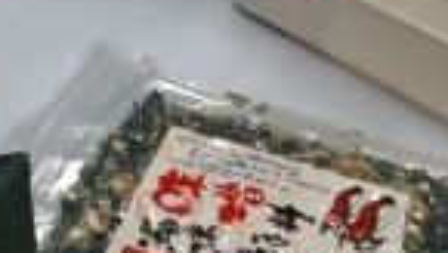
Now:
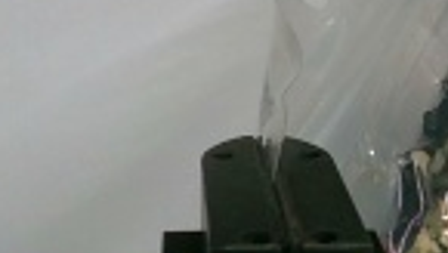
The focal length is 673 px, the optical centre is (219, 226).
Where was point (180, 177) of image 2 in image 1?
hidden
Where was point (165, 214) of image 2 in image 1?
out of view
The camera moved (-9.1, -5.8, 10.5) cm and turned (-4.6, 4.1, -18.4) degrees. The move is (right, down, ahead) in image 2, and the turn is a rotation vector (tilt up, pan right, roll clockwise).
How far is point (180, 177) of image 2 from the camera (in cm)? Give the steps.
Same point in image 1: hidden, so can't triangulate
Depth ≈ 18.0 cm
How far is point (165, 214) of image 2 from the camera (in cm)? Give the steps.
Same point in image 1: out of view, so can't triangulate
Depth ≈ 17.3 cm
